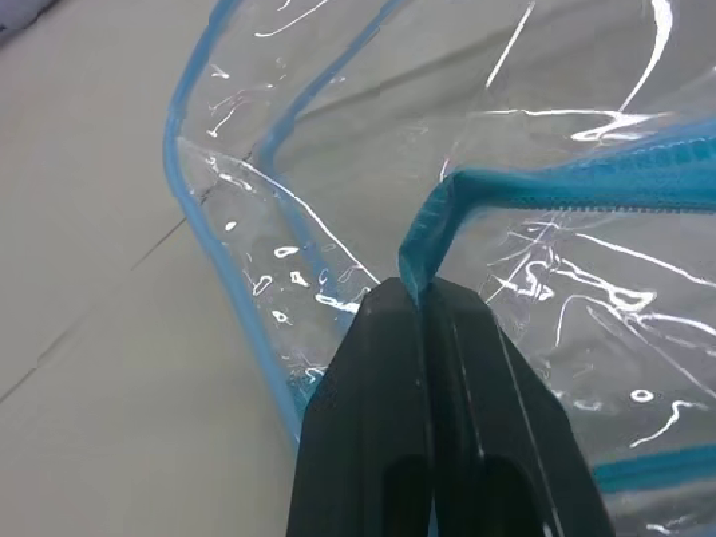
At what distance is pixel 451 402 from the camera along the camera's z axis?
6.5 cm

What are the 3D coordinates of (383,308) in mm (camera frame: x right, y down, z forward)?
(4, 6, 76)

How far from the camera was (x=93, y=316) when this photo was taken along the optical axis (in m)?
0.209

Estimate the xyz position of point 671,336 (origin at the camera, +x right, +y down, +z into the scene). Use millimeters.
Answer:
(62, 14, 101)

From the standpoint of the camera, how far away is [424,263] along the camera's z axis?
0.103m

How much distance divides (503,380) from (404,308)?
0.059 feet

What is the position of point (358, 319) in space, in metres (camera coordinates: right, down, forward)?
(0.000, 0.007, 0.077)

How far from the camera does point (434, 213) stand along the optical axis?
4.31 inches

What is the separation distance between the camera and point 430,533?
0.068 metres

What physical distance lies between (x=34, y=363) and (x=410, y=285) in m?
0.184

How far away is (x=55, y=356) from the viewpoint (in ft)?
0.689

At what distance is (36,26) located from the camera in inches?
15.16

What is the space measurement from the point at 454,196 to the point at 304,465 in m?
0.065

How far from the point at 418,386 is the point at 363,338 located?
1.1cm

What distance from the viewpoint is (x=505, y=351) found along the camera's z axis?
6.9 cm

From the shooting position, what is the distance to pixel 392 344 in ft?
0.228

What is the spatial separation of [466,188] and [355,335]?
0.049 metres
